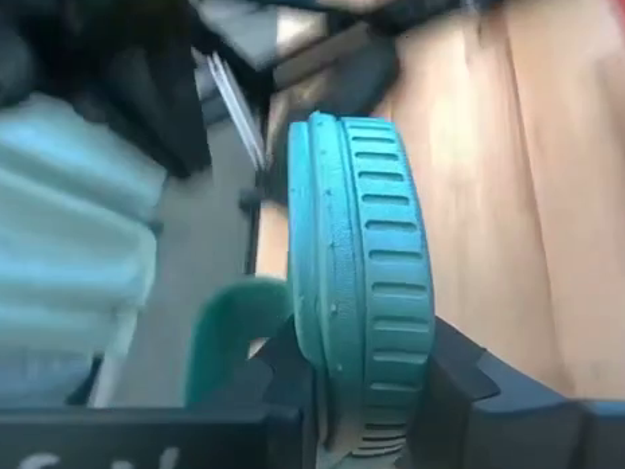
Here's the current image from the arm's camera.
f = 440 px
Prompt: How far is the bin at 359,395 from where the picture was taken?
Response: 0.076 meters.

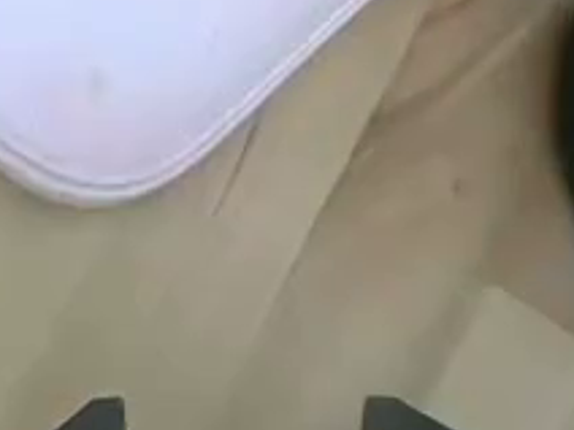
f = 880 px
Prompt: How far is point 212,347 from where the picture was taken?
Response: 0.227 meters.

